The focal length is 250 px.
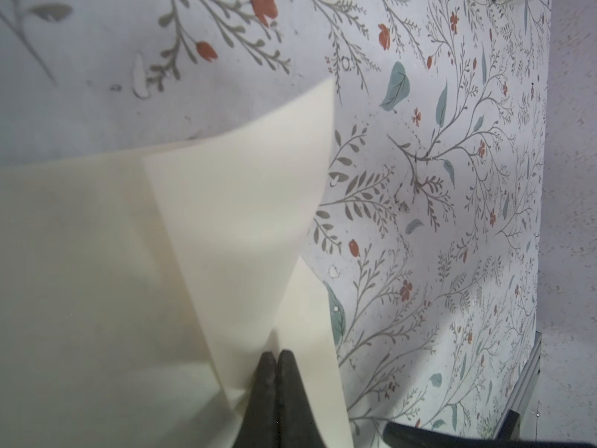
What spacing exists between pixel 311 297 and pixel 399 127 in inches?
4.21

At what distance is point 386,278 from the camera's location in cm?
15.2

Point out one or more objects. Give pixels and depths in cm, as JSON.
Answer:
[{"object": "folded cream paper", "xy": [94, 271], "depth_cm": 6.1}]

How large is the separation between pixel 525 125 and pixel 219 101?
0.423 m

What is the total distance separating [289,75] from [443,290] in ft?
0.631

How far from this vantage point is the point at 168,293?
74 mm

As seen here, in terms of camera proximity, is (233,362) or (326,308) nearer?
(233,362)

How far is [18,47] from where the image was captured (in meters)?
0.049

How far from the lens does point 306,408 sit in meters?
0.069

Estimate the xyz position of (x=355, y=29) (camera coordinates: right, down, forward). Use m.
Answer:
(0.027, -0.087, 0.121)

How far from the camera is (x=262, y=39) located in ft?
0.290

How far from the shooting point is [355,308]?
134mm

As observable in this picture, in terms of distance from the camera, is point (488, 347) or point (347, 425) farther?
point (488, 347)

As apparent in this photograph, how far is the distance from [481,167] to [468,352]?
0.167 meters

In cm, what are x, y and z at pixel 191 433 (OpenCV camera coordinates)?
(-3.6, 6.5, 8.1)

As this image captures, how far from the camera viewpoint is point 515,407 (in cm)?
40.7

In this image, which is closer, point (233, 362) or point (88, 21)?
point (88, 21)

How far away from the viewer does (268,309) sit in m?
0.098
